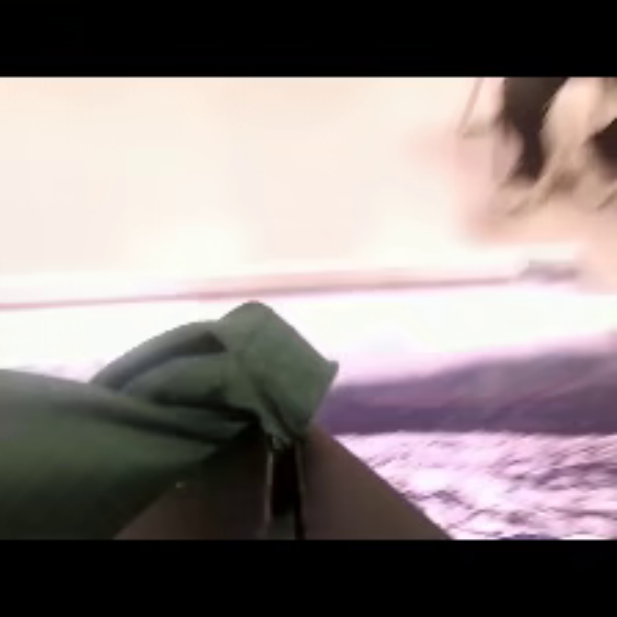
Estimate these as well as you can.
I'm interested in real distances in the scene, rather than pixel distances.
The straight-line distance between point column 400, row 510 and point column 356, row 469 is 2 cm.
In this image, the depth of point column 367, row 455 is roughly 83 cm.
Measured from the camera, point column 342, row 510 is 11 cm away.
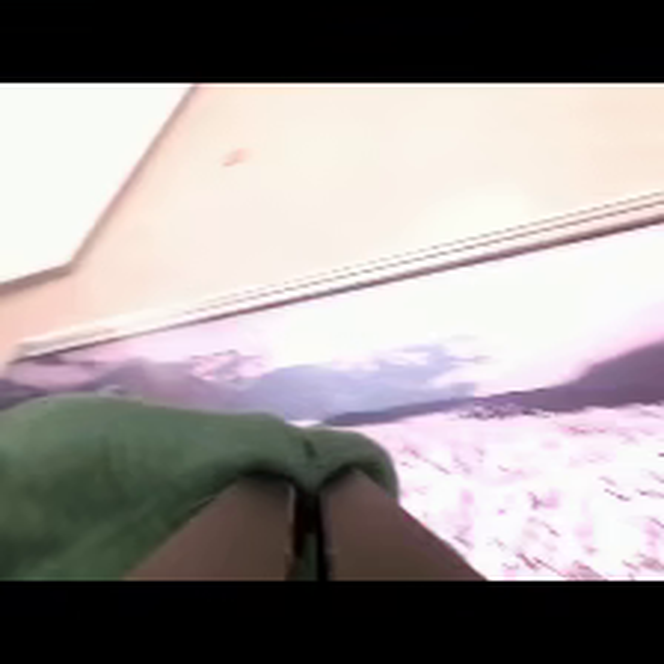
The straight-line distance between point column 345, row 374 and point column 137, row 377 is 38 cm.
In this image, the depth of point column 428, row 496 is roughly 77 cm.
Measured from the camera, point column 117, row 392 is 114 cm away.
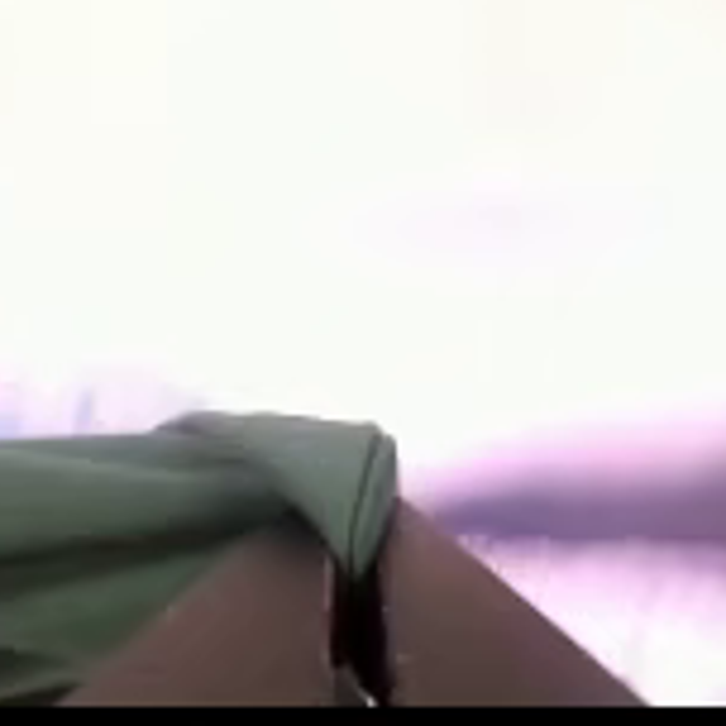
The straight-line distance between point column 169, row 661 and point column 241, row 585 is 2 cm.
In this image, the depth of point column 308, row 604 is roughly 12 cm.
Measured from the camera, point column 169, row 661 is 10 cm away.
